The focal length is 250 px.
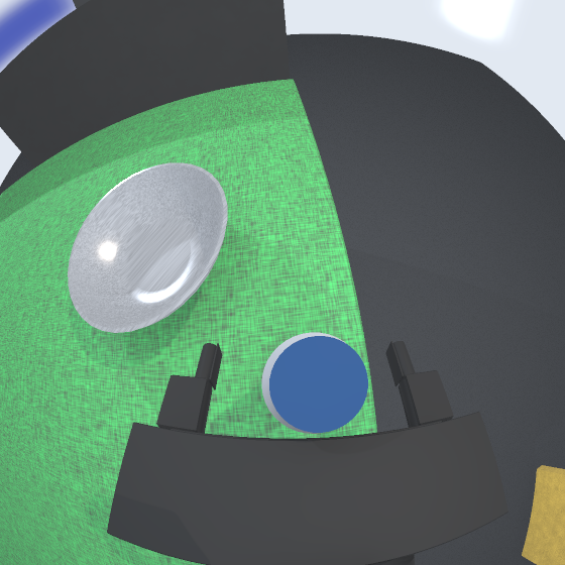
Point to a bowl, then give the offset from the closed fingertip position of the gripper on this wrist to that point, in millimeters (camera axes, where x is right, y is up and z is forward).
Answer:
(146, 246), offset (-146, 71, 94)

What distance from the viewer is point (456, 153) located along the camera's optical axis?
1377mm

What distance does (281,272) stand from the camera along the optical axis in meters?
0.207

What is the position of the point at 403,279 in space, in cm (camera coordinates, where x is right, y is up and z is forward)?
(54.4, 1.1, 106.3)

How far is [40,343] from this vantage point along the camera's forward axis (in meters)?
0.198

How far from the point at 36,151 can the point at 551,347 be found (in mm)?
2458

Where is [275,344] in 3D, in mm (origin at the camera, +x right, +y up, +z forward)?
(-5, -46, 186)

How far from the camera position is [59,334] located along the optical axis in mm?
200

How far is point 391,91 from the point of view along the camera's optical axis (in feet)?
5.680

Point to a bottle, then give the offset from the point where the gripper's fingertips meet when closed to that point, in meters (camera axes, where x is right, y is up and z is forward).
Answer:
(314, 382), offset (-0.003, 0.006, -0.059)

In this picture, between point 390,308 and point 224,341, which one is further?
point 390,308

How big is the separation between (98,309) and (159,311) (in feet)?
0.193

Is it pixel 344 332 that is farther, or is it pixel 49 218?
pixel 49 218

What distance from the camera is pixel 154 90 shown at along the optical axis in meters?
0.439

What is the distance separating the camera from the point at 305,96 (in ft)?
5.592

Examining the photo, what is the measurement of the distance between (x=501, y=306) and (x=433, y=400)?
1.368 metres

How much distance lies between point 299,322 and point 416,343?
968mm

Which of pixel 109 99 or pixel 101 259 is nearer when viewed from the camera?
pixel 101 259

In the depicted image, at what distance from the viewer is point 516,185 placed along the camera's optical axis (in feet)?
4.132
